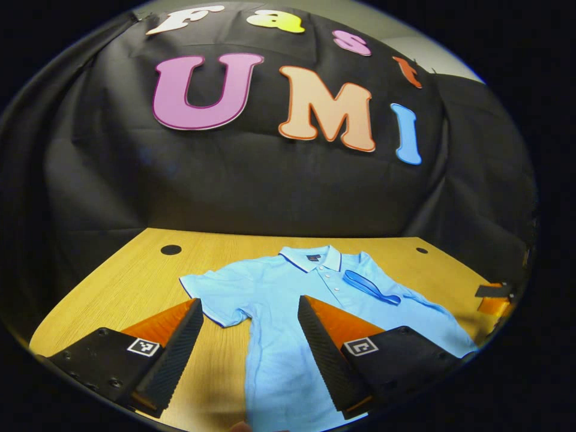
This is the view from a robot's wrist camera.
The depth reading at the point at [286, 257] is 17.8 inches.
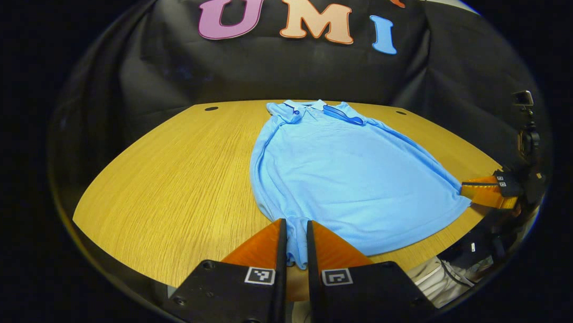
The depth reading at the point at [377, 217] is 6.3 inches.
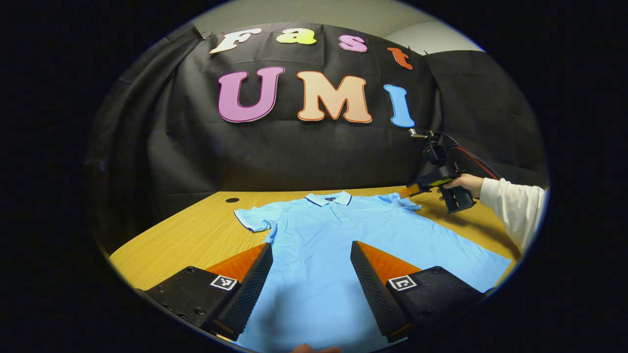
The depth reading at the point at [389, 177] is 27.8 inches.
